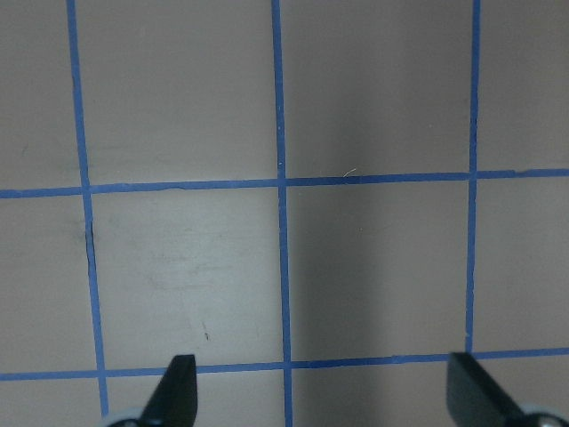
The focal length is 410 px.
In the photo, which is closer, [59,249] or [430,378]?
[59,249]

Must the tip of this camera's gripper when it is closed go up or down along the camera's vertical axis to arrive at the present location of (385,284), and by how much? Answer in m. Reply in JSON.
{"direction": "down", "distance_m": 0.034}

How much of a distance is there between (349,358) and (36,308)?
0.408 m

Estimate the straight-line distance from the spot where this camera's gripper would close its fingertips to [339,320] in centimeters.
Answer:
38.8

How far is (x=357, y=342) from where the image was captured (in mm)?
540

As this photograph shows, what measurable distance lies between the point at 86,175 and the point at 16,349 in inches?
9.62

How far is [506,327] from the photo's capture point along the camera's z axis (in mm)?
544

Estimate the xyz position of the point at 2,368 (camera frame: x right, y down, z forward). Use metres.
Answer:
(-0.370, 0.202, 0.529)

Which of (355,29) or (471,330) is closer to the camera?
(355,29)

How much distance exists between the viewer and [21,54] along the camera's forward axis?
1.600 feet

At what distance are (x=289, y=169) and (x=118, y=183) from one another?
0.212 metres

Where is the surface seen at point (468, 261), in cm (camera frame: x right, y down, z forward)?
(23.3, 6.4, 53.2)

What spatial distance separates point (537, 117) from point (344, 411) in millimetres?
454

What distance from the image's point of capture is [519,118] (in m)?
0.514

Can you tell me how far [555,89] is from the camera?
0.511m

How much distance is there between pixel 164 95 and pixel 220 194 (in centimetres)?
13.7

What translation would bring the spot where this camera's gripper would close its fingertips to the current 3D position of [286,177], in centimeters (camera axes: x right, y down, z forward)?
(-1.4, -10.2, 35.3)

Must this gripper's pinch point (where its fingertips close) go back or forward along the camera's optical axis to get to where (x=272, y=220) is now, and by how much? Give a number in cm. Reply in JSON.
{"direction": "forward", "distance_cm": 35.8}

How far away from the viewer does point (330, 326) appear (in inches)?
21.10

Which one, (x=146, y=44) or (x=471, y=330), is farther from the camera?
(x=471, y=330)

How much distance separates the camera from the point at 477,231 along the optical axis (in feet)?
1.733

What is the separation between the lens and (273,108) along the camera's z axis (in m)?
0.504

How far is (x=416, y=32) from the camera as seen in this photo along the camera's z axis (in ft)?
1.636

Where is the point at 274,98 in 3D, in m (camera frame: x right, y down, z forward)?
(-0.017, -0.140, 0.502)

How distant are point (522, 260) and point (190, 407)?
0.520 m
